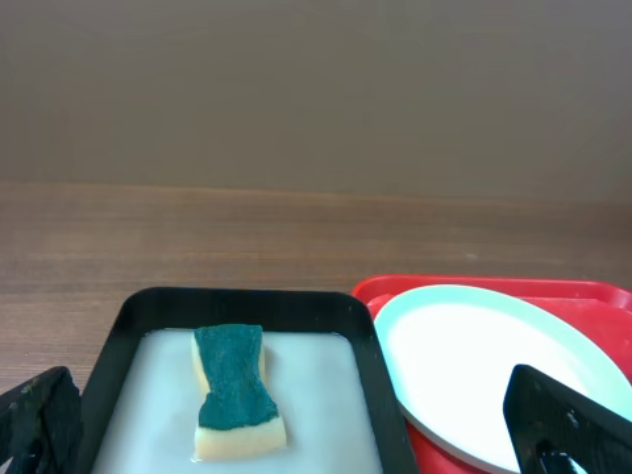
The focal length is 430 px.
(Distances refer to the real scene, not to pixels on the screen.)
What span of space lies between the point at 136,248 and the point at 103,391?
0.720 ft

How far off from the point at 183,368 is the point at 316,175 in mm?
373

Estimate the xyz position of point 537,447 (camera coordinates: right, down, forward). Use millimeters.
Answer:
(43, 41, 86)

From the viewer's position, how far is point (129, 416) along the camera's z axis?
0.889 ft

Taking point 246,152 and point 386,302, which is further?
point 246,152

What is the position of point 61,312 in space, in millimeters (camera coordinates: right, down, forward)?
(-218, 65, 352)

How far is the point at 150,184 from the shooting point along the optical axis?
1.966 ft

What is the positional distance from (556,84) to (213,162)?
1.567 feet

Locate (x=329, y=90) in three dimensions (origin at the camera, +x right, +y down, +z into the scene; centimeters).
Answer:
(1.7, -19.2, 56.1)

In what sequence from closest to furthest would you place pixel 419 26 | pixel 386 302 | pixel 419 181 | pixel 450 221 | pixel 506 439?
1. pixel 506 439
2. pixel 386 302
3. pixel 419 26
4. pixel 450 221
5. pixel 419 181

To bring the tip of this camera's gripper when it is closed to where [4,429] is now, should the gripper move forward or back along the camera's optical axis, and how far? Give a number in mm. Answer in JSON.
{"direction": "back", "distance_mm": 26}

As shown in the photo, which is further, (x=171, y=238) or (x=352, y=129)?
(x=352, y=129)

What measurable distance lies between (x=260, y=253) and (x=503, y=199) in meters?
0.412

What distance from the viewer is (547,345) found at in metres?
0.371

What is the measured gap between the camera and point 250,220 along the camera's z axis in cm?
53.5

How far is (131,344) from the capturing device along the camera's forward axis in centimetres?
31.3

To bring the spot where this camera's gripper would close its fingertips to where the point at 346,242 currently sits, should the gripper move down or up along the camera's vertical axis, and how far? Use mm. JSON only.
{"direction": "up", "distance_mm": 27}

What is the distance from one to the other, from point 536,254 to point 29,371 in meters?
0.531

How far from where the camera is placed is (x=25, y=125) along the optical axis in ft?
1.774

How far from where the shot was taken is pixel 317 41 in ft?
1.737

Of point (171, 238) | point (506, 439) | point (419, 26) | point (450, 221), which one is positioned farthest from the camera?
point (450, 221)

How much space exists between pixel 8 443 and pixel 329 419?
0.241m

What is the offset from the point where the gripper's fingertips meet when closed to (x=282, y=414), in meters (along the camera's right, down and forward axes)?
(-0.017, 0.086, 0.192)

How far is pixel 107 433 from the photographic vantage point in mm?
258

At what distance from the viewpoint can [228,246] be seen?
0.475 m

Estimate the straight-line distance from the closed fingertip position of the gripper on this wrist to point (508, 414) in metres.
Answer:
0.049

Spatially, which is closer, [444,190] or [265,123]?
[265,123]
